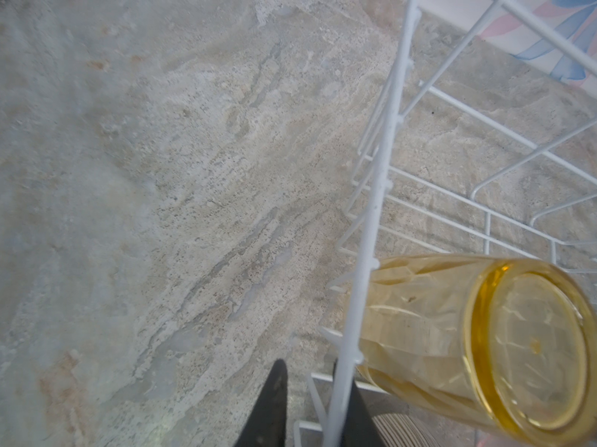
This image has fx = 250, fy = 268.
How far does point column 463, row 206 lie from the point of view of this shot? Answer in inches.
Roughly 9.6 in.
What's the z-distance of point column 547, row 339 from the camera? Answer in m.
Depth: 0.089 m.
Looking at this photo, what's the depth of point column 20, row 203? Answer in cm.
Somewhere near 15.6 cm.
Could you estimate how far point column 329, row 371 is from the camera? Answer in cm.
Close to 17.7 cm.
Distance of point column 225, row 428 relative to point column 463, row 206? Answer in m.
They're about 0.264 m apart.
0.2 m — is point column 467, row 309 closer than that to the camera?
Yes.
